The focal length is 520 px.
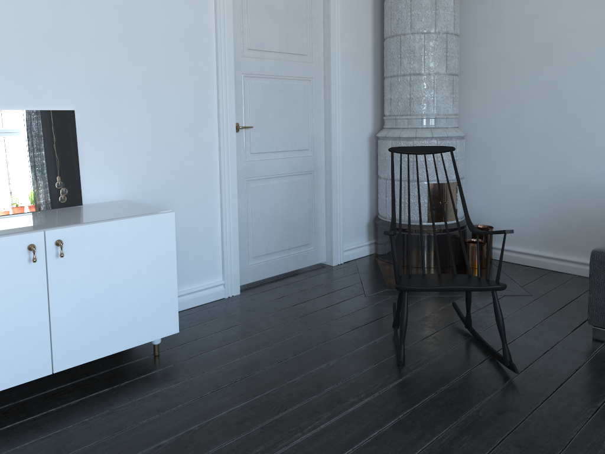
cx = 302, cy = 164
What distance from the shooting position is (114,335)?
7.78 ft

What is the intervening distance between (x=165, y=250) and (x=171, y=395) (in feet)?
2.14

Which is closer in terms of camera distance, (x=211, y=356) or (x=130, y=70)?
(x=211, y=356)

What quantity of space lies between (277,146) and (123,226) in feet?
5.31

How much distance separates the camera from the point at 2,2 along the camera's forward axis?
249 centimetres

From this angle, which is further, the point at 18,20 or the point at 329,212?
the point at 329,212

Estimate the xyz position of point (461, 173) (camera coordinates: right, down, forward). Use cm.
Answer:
(127, 7, 416)

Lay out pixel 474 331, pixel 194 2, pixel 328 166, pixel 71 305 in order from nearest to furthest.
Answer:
pixel 71 305 → pixel 474 331 → pixel 194 2 → pixel 328 166

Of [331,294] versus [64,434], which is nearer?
[64,434]

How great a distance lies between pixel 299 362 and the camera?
2.53m

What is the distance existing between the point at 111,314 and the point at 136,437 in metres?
0.59

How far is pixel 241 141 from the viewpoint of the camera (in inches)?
141

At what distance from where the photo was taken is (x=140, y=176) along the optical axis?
3018 millimetres

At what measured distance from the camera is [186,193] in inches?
127

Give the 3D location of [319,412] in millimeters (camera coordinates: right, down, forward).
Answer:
(70, 993, 2085)

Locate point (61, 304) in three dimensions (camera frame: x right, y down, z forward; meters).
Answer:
(-1.02, 0.59, 2.20)

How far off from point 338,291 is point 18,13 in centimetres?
250

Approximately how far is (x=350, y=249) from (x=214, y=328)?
1639mm

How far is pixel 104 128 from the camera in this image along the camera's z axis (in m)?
2.86

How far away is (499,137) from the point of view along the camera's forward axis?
4.20 metres

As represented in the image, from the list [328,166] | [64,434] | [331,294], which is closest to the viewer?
[64,434]

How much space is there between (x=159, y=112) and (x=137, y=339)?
130cm

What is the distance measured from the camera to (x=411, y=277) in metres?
2.71
